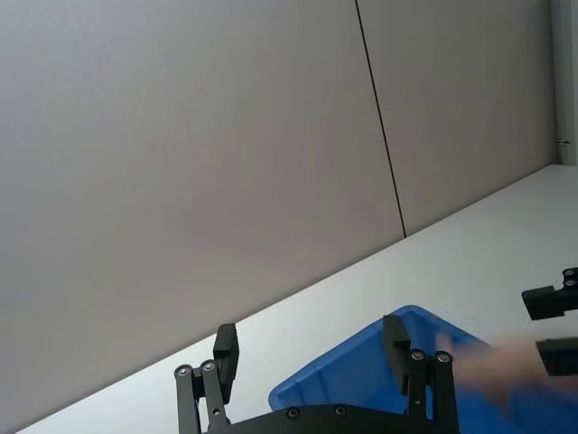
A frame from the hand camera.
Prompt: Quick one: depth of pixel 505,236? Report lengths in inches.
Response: Close to 22.8 in.

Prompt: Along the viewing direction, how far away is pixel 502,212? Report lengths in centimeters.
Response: 65.2 cm.

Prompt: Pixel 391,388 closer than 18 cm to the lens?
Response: no

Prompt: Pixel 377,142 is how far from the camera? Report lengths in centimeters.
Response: Its depth is about 62.7 cm.

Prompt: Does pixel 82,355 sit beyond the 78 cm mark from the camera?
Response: no

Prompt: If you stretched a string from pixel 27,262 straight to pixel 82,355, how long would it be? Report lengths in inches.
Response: That's roughly 6.0 in.

